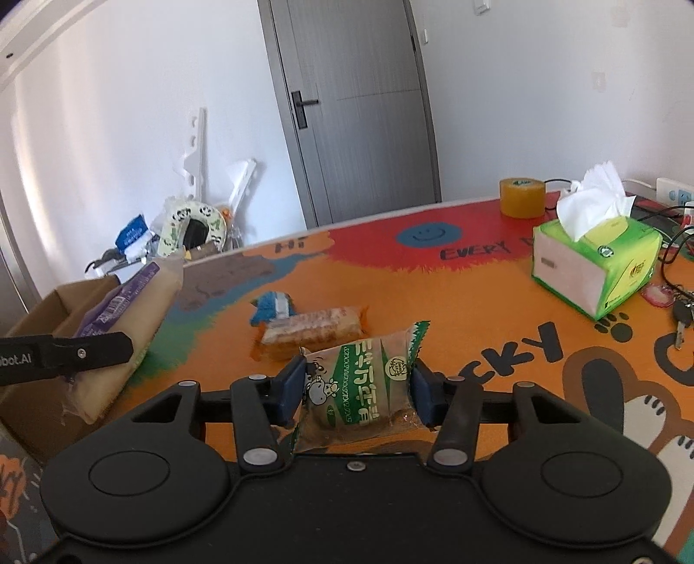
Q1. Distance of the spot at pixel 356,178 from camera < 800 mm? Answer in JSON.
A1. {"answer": false}

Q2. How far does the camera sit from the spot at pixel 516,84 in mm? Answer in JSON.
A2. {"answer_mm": 860}

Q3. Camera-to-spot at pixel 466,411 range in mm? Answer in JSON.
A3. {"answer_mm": 76}

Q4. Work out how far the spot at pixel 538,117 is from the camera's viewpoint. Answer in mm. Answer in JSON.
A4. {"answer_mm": 823}

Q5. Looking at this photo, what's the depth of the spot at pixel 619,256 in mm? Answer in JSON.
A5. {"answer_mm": 209}

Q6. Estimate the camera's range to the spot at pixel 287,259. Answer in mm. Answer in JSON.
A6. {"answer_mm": 474}

